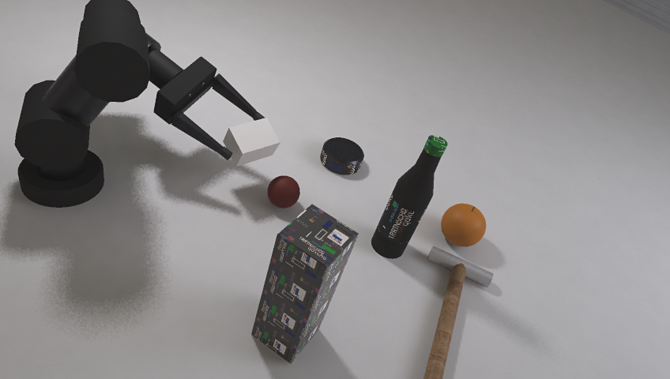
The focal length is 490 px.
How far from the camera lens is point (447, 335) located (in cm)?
71.5

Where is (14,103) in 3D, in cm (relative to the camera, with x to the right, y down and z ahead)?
(-58.0, -15.7, 88.8)

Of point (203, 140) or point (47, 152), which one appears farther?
point (203, 140)

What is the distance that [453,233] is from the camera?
0.86 metres

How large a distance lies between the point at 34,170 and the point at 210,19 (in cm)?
74.6

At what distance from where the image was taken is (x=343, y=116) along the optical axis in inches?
44.73

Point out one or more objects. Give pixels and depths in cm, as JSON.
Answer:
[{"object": "block", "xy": [251, 141], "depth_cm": 79.8}, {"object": "can", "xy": [341, 155], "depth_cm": 96.1}, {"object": "hammer", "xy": [450, 305], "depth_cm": 75.9}, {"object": "box", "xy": [302, 280], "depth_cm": 55.1}]

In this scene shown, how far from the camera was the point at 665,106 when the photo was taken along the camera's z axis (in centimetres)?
171.8

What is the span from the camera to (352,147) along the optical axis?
0.99m

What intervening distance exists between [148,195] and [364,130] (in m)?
0.51

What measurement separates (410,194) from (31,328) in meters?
0.53

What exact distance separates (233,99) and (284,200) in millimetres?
197

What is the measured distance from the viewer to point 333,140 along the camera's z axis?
992 millimetres

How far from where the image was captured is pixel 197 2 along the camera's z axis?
1.39m

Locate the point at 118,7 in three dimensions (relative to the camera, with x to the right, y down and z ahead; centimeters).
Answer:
(-34.5, -29.1, 78.3)

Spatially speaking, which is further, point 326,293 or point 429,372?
point 429,372

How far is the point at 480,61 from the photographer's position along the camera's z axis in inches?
62.78
